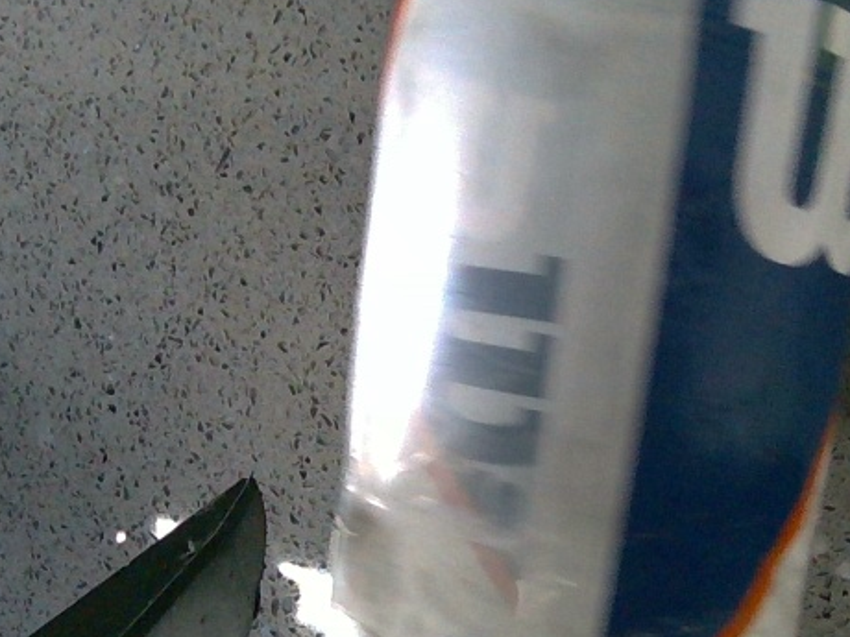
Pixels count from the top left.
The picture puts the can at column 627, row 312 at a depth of 7.5 centimeters.
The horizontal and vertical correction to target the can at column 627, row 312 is 0.5 centimeters to the right and 3.4 centimeters up.
